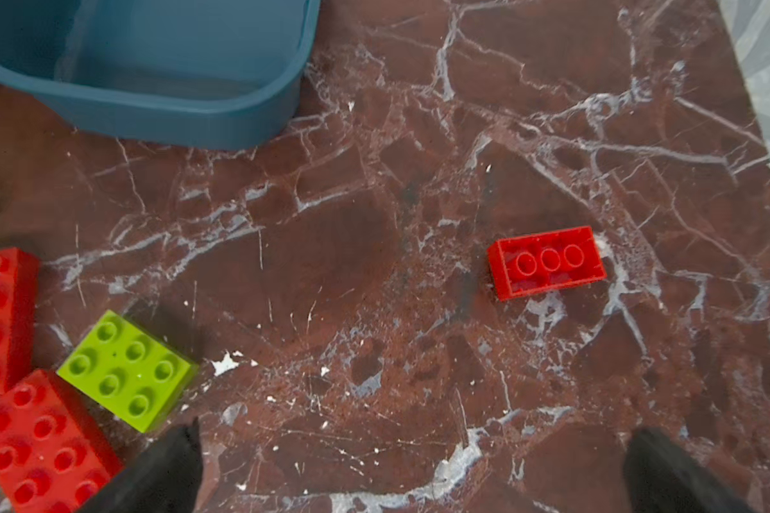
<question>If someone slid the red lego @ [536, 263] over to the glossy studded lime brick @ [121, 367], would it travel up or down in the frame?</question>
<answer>down</answer>
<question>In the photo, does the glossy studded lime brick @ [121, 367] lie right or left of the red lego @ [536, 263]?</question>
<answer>left</answer>
